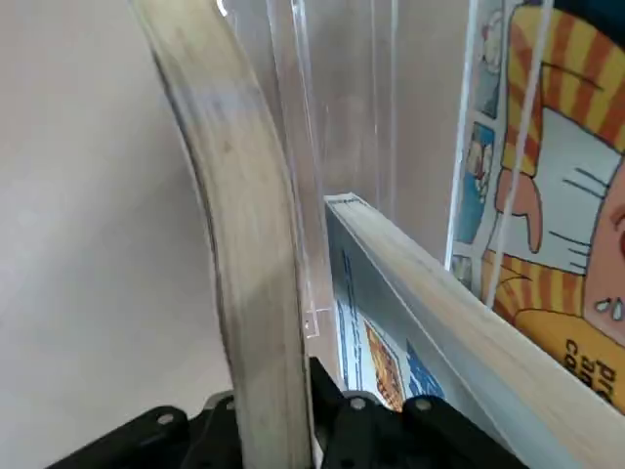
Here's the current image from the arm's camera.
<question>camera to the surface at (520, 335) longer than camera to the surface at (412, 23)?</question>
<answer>no</answer>
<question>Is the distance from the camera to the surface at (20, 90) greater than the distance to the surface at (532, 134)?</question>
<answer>yes</answer>
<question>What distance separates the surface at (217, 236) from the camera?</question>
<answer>about 85 mm</answer>
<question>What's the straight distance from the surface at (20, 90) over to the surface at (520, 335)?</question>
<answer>about 335 mm</answer>
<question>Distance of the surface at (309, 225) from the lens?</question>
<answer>about 342 mm</answer>
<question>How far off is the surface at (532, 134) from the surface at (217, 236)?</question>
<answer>about 96 mm</answer>
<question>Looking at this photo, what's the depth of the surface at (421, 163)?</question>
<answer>about 326 mm</answer>
